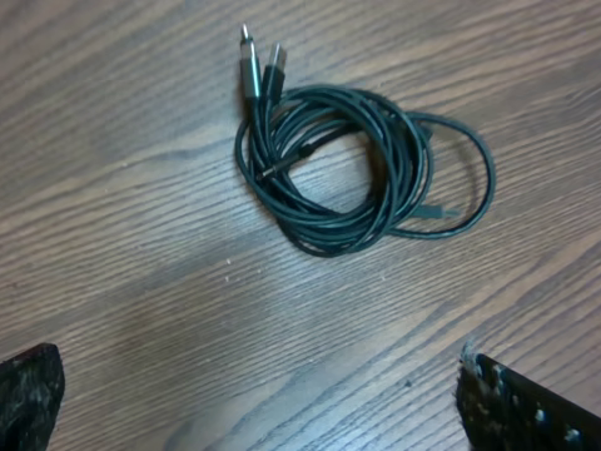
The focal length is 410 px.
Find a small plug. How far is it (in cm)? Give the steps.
Pixel: (249, 63)
Edges: (250, 35), (250, 99)
Apparent size = 99 - 35 = 64 px
True size: about 3.4 cm
Depth = focal length * true size / apparent size = 410 * 3.4 / 64 = 21.8 cm
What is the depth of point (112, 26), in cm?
25.7
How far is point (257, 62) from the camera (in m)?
0.220
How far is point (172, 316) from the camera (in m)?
0.250
